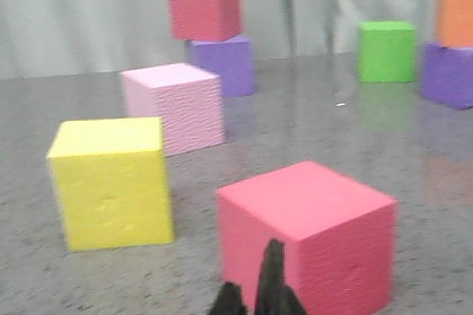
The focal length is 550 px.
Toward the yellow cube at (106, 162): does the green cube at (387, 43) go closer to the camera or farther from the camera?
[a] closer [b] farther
[a]
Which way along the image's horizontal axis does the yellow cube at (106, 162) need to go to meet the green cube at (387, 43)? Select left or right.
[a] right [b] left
[a]
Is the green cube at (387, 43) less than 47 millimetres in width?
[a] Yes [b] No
[b]
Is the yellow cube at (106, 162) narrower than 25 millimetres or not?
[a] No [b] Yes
[a]
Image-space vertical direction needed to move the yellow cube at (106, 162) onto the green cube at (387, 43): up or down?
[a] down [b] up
[b]
